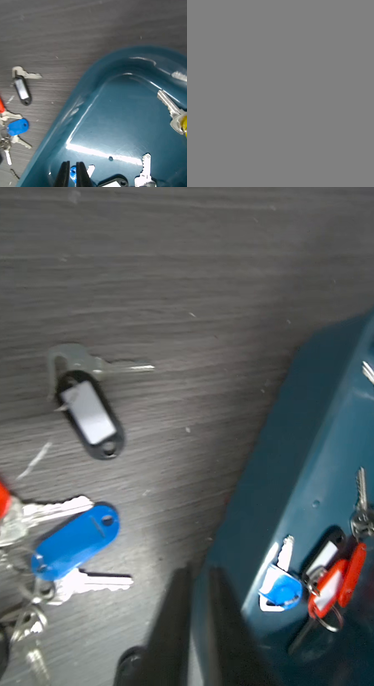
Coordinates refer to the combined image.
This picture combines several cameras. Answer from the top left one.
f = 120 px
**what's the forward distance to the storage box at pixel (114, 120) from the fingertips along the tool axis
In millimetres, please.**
69 millimetres along the approach axis.

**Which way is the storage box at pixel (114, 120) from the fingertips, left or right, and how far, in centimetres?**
It's 4.9 centimetres to the right.

